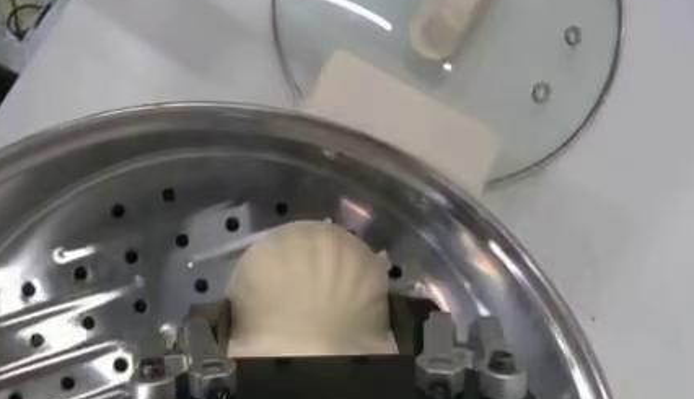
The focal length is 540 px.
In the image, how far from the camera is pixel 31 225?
0.230 m

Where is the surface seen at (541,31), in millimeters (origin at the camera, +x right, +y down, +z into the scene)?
(157, -137, 449)

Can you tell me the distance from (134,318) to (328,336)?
94mm

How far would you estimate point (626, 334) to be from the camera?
0.437 metres

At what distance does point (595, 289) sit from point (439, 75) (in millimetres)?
207

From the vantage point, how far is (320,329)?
0.720 feet

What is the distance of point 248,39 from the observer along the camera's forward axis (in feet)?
1.344

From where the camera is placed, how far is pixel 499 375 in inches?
6.07

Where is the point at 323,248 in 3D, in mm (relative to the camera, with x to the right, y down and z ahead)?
(-11, 21, 231)

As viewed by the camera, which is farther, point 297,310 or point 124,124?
point 297,310

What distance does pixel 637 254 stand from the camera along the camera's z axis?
44.4 centimetres

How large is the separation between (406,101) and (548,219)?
0.255 m

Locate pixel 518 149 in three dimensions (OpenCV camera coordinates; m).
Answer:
(0.135, -0.040, 0.437)

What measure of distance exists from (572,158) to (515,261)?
10.80 inches

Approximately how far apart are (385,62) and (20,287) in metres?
0.302

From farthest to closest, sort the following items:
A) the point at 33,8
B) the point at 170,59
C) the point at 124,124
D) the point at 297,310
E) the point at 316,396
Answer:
1. the point at 33,8
2. the point at 170,59
3. the point at 297,310
4. the point at 124,124
5. the point at 316,396

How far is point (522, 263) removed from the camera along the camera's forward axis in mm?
201

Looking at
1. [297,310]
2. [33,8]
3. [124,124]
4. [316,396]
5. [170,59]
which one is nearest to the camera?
[316,396]

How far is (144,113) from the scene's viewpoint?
0.606 feet

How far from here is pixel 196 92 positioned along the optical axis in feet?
1.310

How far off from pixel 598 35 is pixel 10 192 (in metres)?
0.446

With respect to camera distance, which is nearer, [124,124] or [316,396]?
[316,396]
